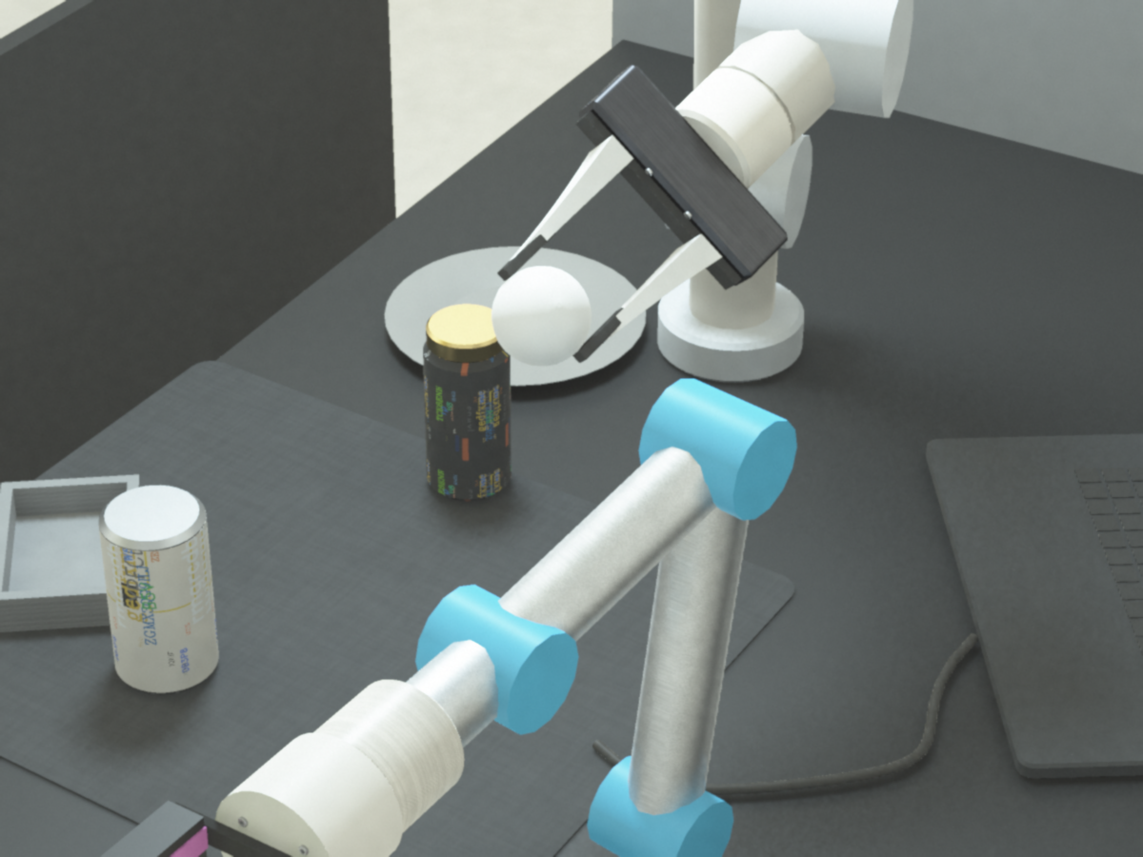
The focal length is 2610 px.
Input: Which object, the jar @ (466, 405) or the ball @ (541, 316), has more distance to the camera?
Output: the jar
Input: For a 3cm opening, is the jar @ (466, 405) narrow enough?
Output: no
Input: teleop here, will the can @ (159, 588) fit between the pads at 3cm open?
Output: no
Input: Do you know how wide the ball @ (541, 316) is?
Output: 6cm
Input: Roughly how long would you say the can @ (159, 588) is?
Output: 13cm
Input: How far off is the jar @ (466, 405) from the ball @ (541, 316)?
Output: 33cm
Input: How long is the jar @ (466, 405) at its longest point?
Output: 14cm
